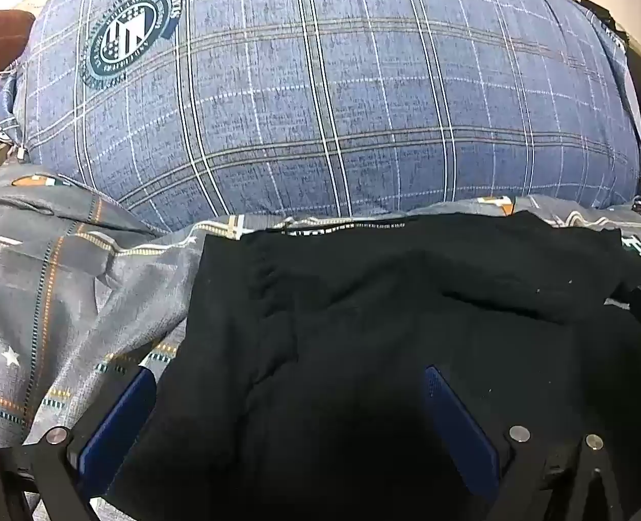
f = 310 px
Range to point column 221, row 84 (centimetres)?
31.3cm
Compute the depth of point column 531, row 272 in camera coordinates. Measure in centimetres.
22.0cm
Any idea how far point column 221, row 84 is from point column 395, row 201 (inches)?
10.4in
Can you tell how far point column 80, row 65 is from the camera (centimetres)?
26.9cm
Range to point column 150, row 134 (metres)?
0.316m
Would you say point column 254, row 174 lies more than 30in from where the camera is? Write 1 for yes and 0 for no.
0
